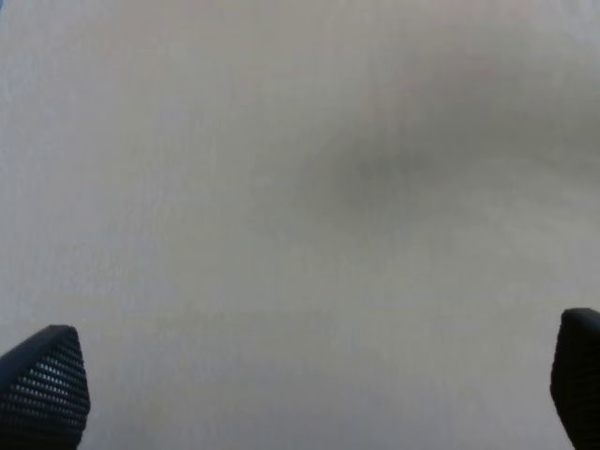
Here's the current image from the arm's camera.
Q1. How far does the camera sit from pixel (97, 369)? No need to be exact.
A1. 372 millimetres

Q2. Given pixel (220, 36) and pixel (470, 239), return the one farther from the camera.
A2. pixel (220, 36)

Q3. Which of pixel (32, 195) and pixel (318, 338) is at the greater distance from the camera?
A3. pixel (32, 195)

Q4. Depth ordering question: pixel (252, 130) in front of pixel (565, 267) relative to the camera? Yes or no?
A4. no

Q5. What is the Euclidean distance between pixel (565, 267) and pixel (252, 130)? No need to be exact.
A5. 259 millimetres

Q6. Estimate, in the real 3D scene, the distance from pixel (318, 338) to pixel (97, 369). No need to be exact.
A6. 143 millimetres

